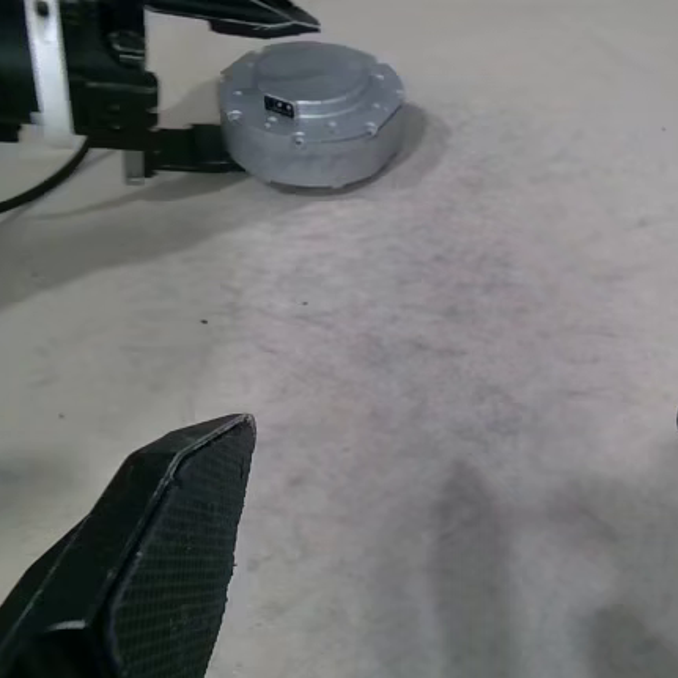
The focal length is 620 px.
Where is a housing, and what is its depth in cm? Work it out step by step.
Pixel: (310, 115)
Edge pixels: (221, 114), (397, 114)
Size in the image = 397 − 221 = 176 px
True size ≈ 8.4 cm
Depth = focal length × true size / size in the image = 620 × 8.4 / 176 = 29.6 cm
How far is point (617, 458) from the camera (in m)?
0.20
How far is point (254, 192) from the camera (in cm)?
32.0
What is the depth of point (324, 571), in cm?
19.1
